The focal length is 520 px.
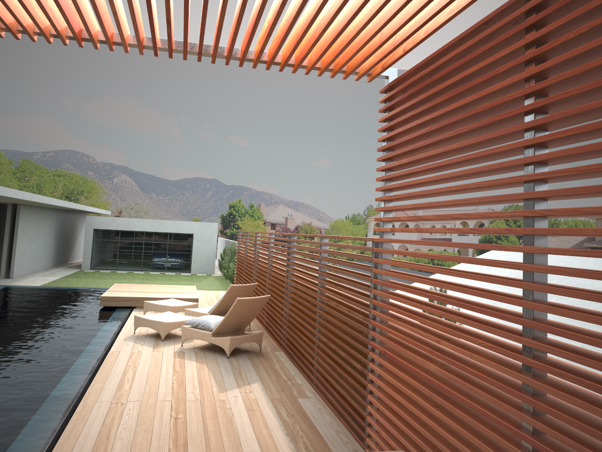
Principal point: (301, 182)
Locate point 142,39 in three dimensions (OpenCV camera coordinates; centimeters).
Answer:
(-119, -107, 392)

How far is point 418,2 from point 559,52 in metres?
0.92

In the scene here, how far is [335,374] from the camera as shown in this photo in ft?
17.0

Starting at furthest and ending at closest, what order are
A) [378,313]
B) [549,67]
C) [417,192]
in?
[378,313] > [417,192] > [549,67]

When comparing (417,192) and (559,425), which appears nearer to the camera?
(559,425)

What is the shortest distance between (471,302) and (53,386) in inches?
183

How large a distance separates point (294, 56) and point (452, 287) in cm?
224

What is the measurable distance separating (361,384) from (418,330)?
1371 mm

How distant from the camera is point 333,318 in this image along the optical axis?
5.40m

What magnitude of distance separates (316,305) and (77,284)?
53.8 feet

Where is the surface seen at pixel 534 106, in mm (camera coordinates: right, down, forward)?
(1113, -360, 2480)

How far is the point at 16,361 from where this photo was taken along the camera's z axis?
21.0 ft

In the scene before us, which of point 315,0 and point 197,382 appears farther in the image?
point 197,382

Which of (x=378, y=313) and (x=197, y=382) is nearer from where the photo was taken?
(x=378, y=313)

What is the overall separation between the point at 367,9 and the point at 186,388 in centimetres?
444

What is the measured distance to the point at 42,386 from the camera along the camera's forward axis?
18.0 ft

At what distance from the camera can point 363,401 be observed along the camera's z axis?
14.3 ft

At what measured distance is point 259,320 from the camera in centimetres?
1010

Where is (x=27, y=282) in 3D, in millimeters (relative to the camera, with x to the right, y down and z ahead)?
(-10371, 3788, 19730)

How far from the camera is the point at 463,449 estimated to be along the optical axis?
9.36 ft

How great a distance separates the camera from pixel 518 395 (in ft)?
7.99

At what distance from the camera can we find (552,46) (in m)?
2.38

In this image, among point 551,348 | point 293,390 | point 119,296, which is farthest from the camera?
point 119,296
